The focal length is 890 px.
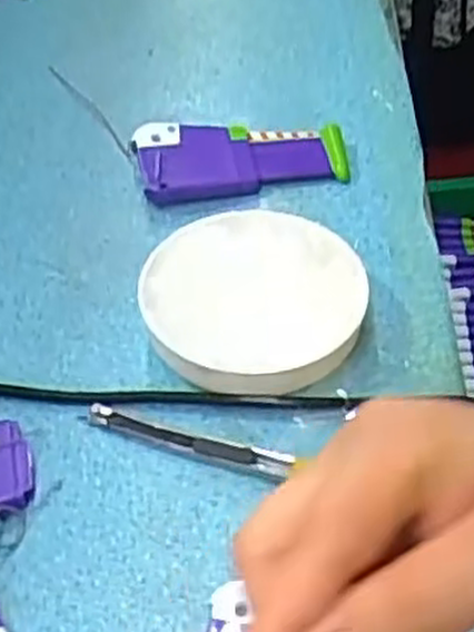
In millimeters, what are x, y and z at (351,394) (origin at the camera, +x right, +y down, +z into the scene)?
(52, 37, 405)

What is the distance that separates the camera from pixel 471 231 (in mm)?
850

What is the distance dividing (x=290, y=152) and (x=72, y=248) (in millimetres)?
138

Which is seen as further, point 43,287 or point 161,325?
point 43,287

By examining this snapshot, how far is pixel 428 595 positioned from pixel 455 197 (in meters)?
0.691

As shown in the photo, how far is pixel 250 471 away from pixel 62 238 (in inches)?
7.20

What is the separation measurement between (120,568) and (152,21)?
40.1cm

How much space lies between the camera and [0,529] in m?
0.375

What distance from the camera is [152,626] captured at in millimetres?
346

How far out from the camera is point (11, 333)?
0.453 meters

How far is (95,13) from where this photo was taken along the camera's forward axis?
2.117 feet

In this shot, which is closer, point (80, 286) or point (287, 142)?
point (80, 286)

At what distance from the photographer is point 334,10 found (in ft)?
2.055

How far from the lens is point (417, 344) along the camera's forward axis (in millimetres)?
436

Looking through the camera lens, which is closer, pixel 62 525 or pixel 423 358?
pixel 62 525

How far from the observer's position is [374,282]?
46.6cm

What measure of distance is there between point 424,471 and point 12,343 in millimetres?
281

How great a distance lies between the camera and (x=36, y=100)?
0.573m

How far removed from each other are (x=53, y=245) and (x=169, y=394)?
126 mm

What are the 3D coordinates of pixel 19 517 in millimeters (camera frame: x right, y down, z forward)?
(-94, 88, 377)

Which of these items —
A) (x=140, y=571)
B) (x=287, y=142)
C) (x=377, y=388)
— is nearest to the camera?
(x=140, y=571)

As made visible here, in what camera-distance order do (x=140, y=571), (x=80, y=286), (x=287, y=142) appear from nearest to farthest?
(x=140, y=571) → (x=80, y=286) → (x=287, y=142)

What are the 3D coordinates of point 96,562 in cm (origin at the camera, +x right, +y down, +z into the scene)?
(-6.0, 10.4, 36.6)
